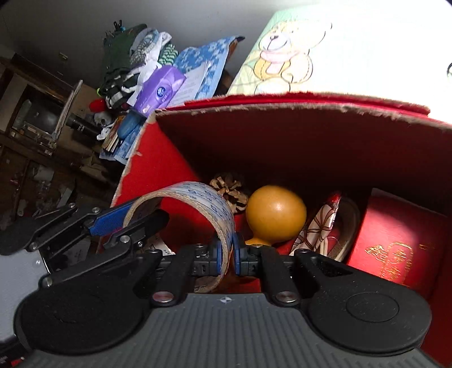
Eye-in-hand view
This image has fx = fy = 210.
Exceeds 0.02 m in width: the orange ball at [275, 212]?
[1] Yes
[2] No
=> 1
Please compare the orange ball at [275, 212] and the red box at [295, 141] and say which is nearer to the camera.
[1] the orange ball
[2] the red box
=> 2
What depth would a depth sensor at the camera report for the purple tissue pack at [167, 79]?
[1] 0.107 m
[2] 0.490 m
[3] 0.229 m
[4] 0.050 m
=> 2
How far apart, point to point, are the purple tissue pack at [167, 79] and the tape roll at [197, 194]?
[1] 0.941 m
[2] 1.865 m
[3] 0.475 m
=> 3
